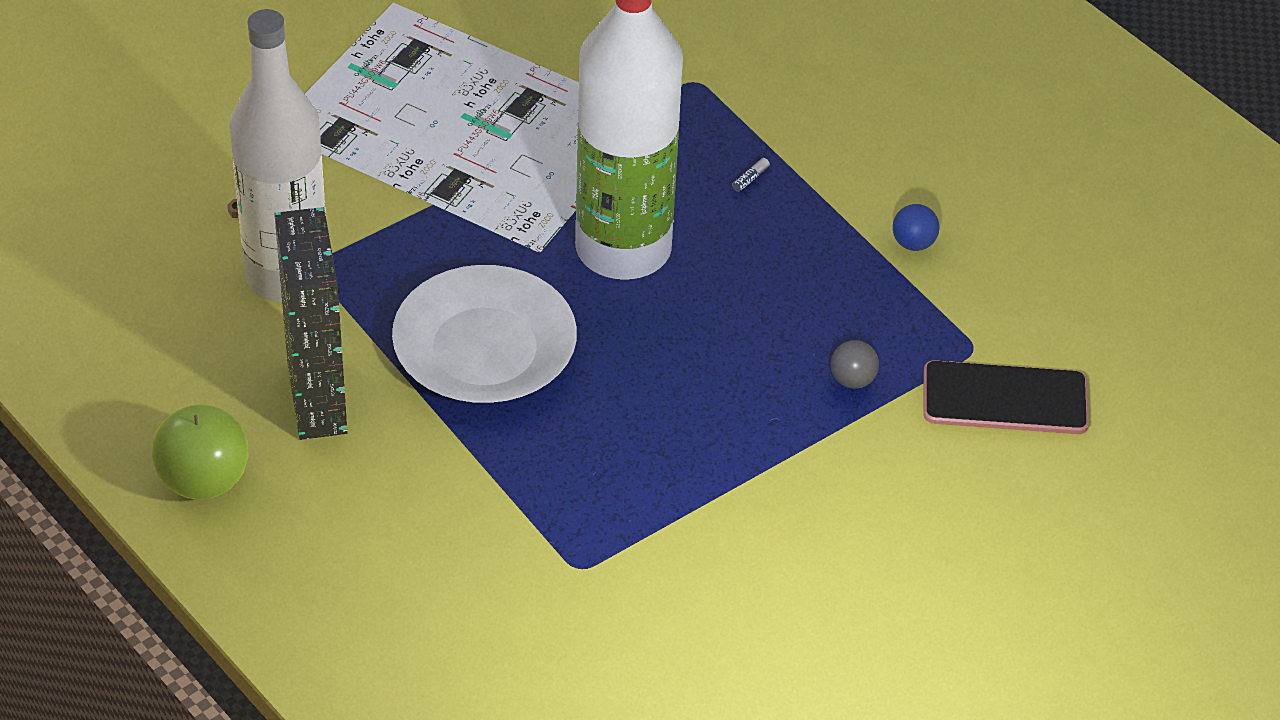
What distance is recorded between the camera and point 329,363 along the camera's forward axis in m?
2.459

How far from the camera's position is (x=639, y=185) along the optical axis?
8.433ft

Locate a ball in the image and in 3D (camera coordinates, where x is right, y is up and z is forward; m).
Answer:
(854,364), at (0.185, -0.004, 2.552)

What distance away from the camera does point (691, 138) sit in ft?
9.123

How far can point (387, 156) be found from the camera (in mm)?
2752

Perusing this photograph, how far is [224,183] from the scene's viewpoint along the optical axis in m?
2.724

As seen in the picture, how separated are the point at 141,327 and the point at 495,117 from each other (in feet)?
1.339

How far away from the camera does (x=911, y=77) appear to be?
9.340 feet

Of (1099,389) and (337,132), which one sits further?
(337,132)

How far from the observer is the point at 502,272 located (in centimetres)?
263.3

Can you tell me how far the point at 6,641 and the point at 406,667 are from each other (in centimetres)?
38.8

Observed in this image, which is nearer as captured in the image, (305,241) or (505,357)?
(305,241)

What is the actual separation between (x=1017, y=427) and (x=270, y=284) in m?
0.667

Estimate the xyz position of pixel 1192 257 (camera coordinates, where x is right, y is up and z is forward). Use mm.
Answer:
(505, 94, 2702)

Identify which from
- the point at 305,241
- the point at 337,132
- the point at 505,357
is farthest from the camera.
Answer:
the point at 337,132

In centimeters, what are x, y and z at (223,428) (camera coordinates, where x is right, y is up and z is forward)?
(-34.4, -5.7, 244.3)

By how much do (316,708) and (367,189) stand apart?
1.889ft

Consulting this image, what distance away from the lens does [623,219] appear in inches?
102.39
